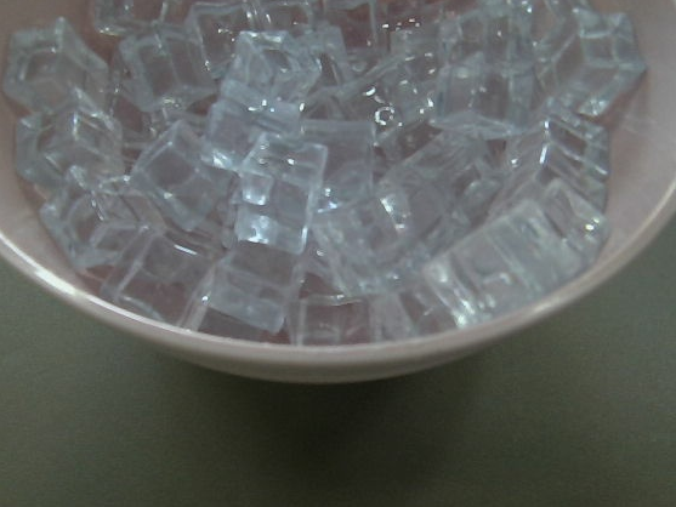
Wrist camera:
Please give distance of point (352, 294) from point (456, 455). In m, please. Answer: 0.073 meters
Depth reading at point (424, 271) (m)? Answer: 0.138 meters
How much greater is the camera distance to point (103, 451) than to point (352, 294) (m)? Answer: 0.029 meters
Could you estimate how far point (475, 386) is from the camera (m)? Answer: 0.198 meters
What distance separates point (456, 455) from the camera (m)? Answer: 0.186 meters
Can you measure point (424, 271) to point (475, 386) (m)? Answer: 0.077 meters
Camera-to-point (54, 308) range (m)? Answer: 0.204 meters
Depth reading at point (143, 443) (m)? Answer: 0.183 meters
